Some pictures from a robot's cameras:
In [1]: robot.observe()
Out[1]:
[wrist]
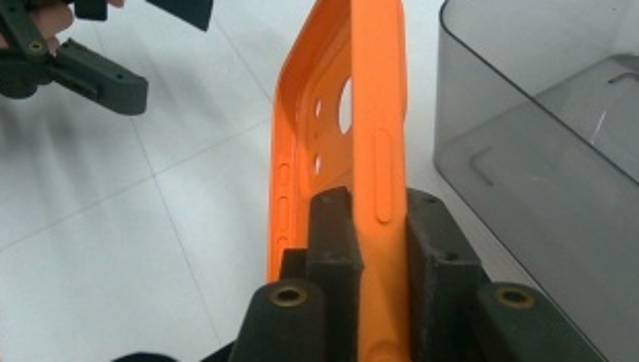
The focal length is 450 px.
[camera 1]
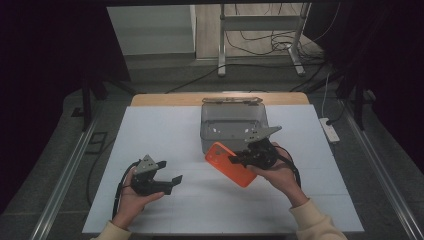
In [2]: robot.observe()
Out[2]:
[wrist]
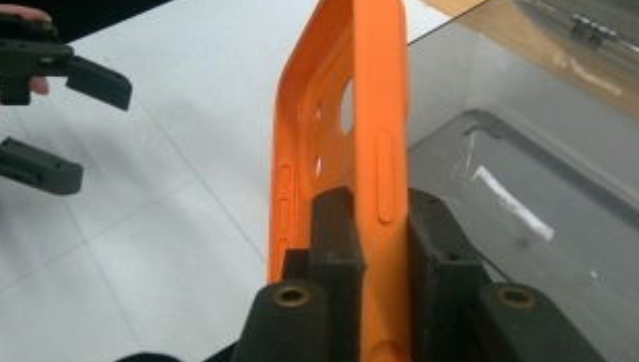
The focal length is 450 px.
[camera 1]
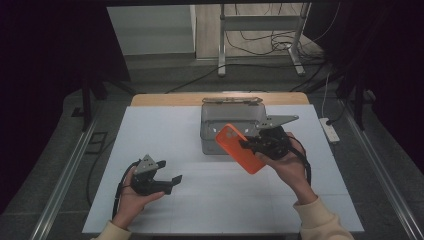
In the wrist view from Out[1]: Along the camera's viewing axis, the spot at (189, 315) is 23.5 cm out.
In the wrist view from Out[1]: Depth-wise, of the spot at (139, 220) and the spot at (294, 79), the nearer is the spot at (294, 79).
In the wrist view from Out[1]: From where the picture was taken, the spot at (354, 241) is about 8.1 cm away.
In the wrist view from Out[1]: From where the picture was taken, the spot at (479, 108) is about 18.8 cm away.
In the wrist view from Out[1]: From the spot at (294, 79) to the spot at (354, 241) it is 14.5 cm.
